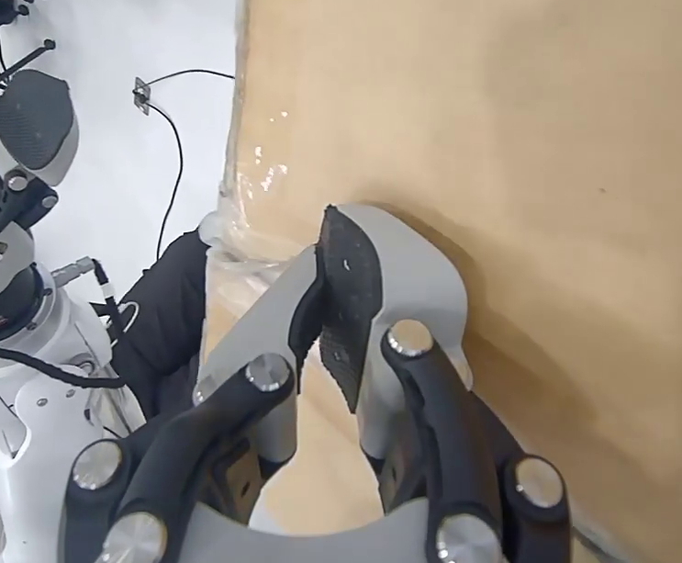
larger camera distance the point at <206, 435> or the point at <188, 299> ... point at <188, 299>
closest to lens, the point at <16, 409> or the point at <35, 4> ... point at <16, 409>
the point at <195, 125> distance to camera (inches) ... 59.5
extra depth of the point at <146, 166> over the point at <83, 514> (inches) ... 69.6
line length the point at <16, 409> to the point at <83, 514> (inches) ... 12.4
